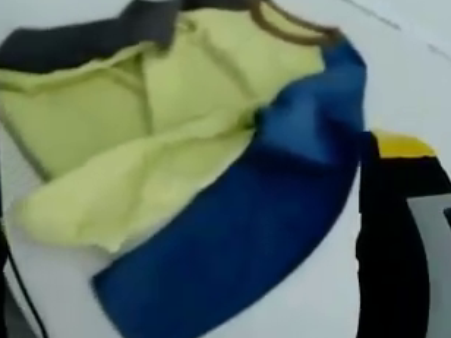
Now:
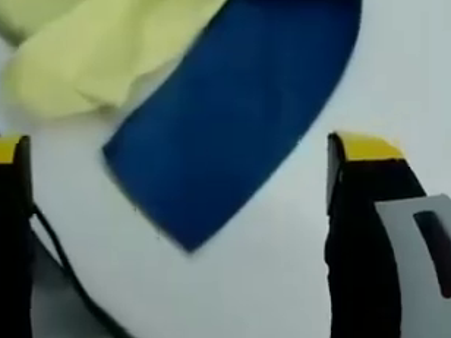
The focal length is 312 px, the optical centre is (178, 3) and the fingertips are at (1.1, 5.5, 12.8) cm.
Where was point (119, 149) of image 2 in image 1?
[108, 282]
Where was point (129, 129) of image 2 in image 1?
[119, 268]
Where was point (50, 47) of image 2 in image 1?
[59, 196]
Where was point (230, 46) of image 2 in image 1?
[219, 213]
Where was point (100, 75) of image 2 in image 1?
[99, 227]
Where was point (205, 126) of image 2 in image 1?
[182, 279]
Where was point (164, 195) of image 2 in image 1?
[141, 323]
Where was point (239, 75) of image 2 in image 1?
[220, 241]
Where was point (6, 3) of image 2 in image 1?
[24, 114]
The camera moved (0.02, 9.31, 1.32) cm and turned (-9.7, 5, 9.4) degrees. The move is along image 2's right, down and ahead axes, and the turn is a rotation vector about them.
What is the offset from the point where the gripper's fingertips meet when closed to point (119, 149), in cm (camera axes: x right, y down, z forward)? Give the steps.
In image 1: (108, 282)
Lens distortion: too large to triangulate
Depth ≈ 16.6 cm
Right of the camera ≈ -3.4 cm
Down from the camera ≈ 8.6 cm
From the fingertips = (right, down, depth) - fingertips = (-3.4, 8.6, 16.6) - (1.1, 5.5, 12.8) = (-4.5, 3.1, 3.8) cm
Between the fingers? no
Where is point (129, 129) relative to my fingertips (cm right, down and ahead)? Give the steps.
In image 1: (119, 268)
Lens distortion: too large to triangulate
Depth ≈ 17.6 cm
Right of the camera ≈ -2.9 cm
Down from the camera ≈ 7.6 cm
From the fingertips = (right, down, depth) - fingertips = (-2.9, 7.6, 17.6) - (1.1, 5.5, 12.8) = (-4.0, 2.1, 4.8) cm
Between the fingers? no
